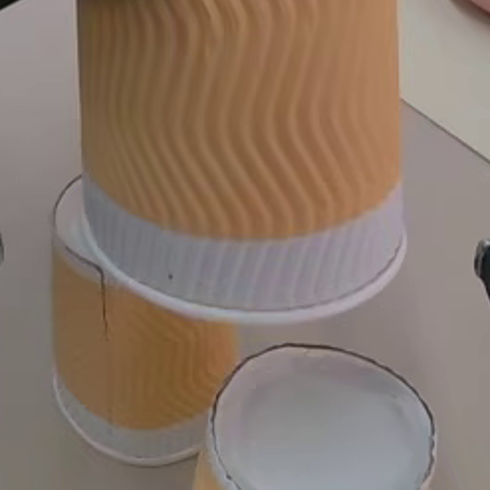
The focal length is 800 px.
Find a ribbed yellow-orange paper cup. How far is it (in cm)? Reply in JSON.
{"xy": [235, 58], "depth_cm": 13.6}
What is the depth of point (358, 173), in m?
0.148
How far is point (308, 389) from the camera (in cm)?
19.0
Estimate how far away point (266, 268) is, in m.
0.153
